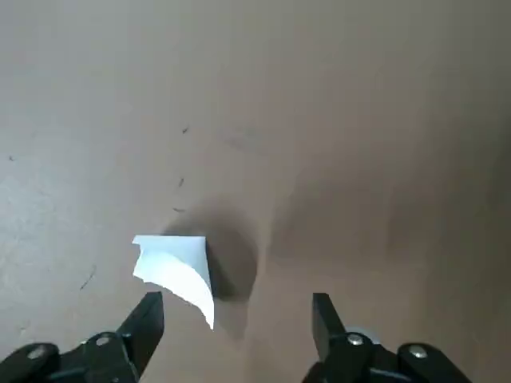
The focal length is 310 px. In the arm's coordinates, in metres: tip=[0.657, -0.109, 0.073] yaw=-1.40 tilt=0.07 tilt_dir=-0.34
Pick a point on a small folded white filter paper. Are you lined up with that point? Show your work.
Small folded white filter paper: pixel (176, 270)
Where the gripper would land: (241, 264)
Error right in the picture ≈ -0.042 m
Error up in the picture ≈ 0.002 m
Picture right, in the arm's axes = (cos(yaw), sin(yaw)) = (cos(-1.40), sin(-1.40)) = (0.170, -0.985)
Picture up, in the arm's axes = (-sin(yaw), cos(yaw)) = (0.985, 0.170)
Move = error right * picture right + error up * picture up = -0.042 * (0.170, -0.985) + 0.002 * (0.985, 0.170) = (-0.005, 0.042) m
Target = tip + move = (0.657, -0.109) + (-0.005, 0.042) = (0.652, -0.067) m
Distance to move = sqrt((-0.005)^2 + 0.042^2) = 0.042 m
Lined up (within 0.02 m)? 0.042 >= 0.02, so no
